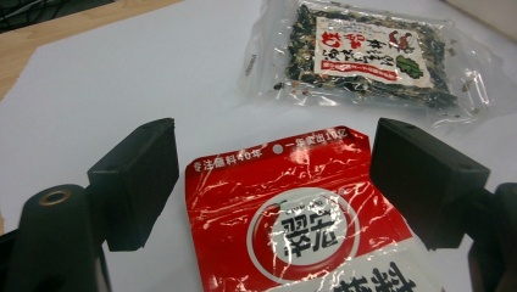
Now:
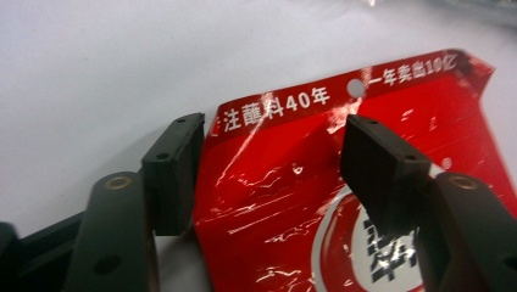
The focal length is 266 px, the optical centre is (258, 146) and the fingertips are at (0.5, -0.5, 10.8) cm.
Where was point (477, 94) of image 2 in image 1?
[362, 151]
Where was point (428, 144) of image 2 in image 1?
[329, 180]
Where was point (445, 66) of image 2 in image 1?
[340, 135]
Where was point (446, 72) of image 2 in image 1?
[341, 138]
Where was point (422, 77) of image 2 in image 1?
[323, 142]
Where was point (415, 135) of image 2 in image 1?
[319, 175]
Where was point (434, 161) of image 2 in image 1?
[333, 191]
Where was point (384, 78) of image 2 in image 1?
[296, 143]
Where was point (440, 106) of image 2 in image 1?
[337, 158]
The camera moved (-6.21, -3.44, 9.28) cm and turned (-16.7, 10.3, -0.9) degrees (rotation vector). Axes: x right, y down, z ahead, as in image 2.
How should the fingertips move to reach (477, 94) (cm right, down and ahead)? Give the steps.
Same point in image 1: (362, 151)
Lens distortion: small
With the camera's turn undone = (362, 151) rotated by (16.7, -10.3, 0.9) degrees = (313, 75)
Shift in x = 313 - 477 = -164 px
Pixels from centre = 313 - 258 = 55 px
Depth = (focal length * move right - pixels from centre * move ahead) / shift = (266 * (-6.21) - 55 * 9.28) / (-164) = (-1651.86 - 510.4) / (-164) = -2162.26 / (-164) = 13.2 cm
Right of the camera = (x - centre x) * depth / focal length = (477 - 258) * 13.2 / 266 = 10.9 cm
Down from the camera = (y - centre y) * depth / focal length = (94 - 146) * 13.2 / 266 = -2.6 cm
Offset = (right, down, depth) - fingertips = (10.9, -2.6, 13.2) - (0.5, -0.5, 10.8) = (10.4, -2.1, 2.4) cm
Would closing now pinch that exact spot? no
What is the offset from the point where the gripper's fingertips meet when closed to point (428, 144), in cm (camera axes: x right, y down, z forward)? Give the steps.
Same point in image 1: (329, 180)
Lens distortion: small
With the camera's turn undone = (329, 180) rotated by (16.7, -10.3, 0.9) degrees = (280, 103)
Shift in x = 280 - 428 = -148 px
Pixels from centre = 280 - 258 = 22 px
Depth = (focal length * move right - pixels from centre * move ahead) / shift = (266 * (-6.21) - 22 * 9.28) / (-148) = (-1651.86 - 204.16) / (-148) = -1856.02 / (-148) = 12.5 cm
Right of the camera = (x - centre x) * depth / focal length = (428 - 258) * 12.5 / 266 = 8.0 cm
Down from the camera = (y - centre y) * depth / focal length = (144 - 146) * 12.5 / 266 = -0.1 cm
Offset = (right, down, depth) - fingertips = (8.0, -0.1, 12.5) - (0.5, -0.5, 10.8) = (7.5, 0.4, 1.7) cm
Would closing now pinch that exact spot? no
